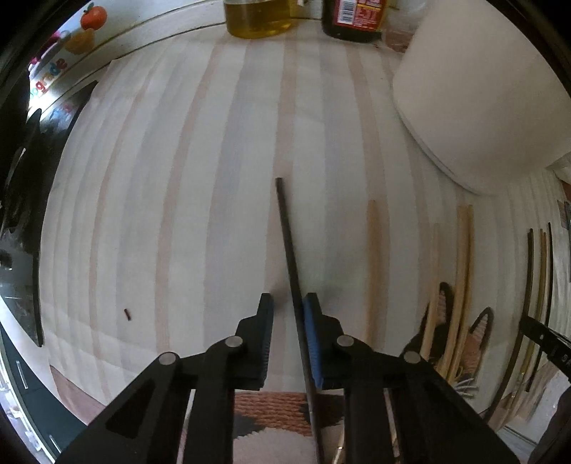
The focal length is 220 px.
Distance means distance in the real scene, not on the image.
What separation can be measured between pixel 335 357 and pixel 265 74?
0.207 m

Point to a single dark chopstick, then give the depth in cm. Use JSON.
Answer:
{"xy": [287, 243], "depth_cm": 13.0}

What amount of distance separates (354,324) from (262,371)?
0.255 ft

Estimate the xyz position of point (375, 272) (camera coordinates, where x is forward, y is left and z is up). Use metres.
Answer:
(0.127, -0.054, -0.019)

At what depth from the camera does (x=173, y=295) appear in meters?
0.125

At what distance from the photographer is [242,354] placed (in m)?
0.068

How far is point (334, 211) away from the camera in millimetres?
132

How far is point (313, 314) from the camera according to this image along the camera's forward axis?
3.59 inches

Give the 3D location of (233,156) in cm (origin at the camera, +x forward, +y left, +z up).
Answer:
(13.8, 3.7, 5.8)

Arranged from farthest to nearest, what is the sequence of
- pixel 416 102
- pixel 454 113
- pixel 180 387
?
pixel 416 102
pixel 454 113
pixel 180 387

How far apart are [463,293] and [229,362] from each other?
161 mm

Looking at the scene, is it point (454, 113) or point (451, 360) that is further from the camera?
point (451, 360)

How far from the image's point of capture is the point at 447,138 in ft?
0.349

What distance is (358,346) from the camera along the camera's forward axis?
6.9 cm

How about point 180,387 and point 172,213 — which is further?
point 172,213

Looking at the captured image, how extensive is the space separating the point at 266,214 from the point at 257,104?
3.56 inches

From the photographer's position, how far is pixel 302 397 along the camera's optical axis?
4.54 inches

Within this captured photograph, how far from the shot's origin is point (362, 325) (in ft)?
0.402
